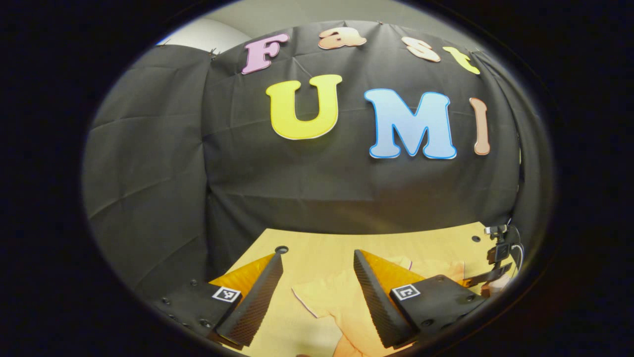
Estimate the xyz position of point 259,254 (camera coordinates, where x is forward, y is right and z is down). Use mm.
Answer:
(564, -239, 345)

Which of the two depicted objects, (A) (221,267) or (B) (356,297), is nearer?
(B) (356,297)

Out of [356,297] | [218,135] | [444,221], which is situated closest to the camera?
[356,297]

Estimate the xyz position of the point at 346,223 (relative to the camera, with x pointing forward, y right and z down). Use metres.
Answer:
(0.683, 0.134, 0.217)

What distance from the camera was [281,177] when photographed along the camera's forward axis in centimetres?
71.9

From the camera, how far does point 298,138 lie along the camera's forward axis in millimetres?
687

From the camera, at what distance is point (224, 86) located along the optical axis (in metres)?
0.76

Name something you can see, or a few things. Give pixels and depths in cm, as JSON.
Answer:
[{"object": "shirt", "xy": [342, 297], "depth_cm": 34.3}]

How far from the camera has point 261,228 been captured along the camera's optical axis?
0.79 m

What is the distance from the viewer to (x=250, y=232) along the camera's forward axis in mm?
809

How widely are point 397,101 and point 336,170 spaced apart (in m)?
0.46

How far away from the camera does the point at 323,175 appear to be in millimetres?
677

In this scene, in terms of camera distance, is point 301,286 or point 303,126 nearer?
point 301,286

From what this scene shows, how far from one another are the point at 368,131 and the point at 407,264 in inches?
24.07

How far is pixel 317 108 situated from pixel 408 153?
0.46m

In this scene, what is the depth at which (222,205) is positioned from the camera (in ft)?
2.70

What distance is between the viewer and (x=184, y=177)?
26.89 inches

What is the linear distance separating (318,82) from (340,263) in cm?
90.3
